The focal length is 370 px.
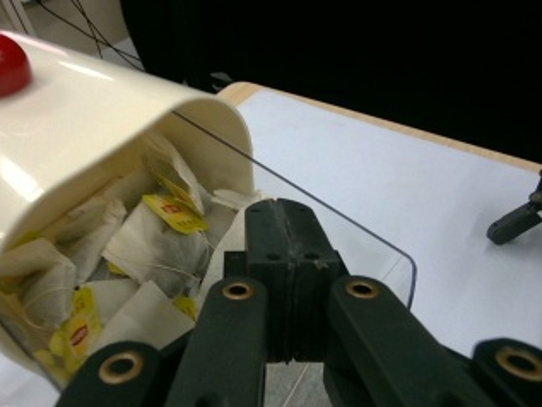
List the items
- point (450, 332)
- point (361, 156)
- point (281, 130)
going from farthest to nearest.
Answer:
point (281, 130) > point (361, 156) > point (450, 332)

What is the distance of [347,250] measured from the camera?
1.133ft

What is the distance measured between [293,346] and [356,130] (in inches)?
16.41

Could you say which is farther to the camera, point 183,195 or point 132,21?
point 132,21

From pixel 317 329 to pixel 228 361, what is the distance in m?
0.036

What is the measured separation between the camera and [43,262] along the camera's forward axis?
16.1cm

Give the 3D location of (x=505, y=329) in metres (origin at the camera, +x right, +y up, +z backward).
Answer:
(0.176, -0.095, -0.290)

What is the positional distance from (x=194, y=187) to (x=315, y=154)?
0.273 m

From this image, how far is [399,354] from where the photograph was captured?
0.056 metres

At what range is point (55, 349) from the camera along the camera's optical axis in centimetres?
15.9

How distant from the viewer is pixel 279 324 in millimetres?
84

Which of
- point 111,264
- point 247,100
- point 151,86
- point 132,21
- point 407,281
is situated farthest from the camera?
point 132,21

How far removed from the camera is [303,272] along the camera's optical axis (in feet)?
0.267

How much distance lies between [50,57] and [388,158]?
1.169ft

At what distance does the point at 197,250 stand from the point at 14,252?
0.081 metres

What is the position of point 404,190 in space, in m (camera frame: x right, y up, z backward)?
(0.138, 0.013, -0.395)

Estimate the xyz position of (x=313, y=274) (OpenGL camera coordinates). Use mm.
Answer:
(9, -15, -82)

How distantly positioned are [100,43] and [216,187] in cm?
155.9

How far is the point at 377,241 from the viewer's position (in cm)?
35.0

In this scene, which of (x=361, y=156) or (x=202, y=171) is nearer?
(x=202, y=171)

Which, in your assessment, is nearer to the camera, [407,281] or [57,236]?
[57,236]

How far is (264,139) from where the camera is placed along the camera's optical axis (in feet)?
1.539

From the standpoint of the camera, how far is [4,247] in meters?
0.099
